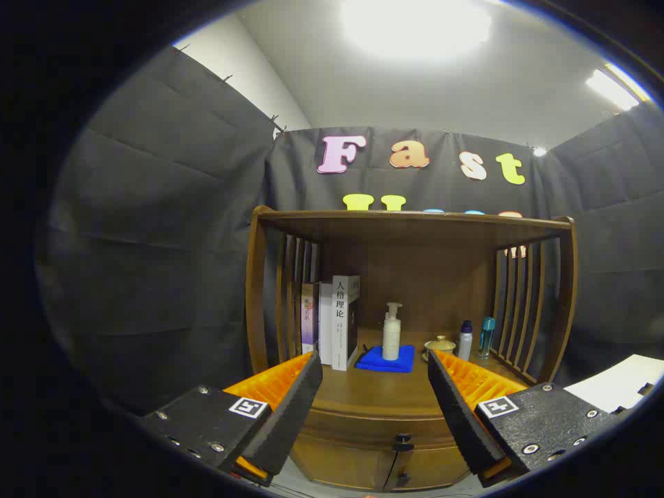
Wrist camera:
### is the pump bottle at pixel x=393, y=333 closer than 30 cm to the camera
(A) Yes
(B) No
B

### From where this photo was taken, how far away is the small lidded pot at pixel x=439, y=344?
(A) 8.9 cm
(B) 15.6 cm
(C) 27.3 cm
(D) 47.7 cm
D

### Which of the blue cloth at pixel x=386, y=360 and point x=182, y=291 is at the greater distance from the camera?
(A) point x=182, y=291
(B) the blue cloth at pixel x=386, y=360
A

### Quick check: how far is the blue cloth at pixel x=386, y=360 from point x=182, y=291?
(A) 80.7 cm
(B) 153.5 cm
A

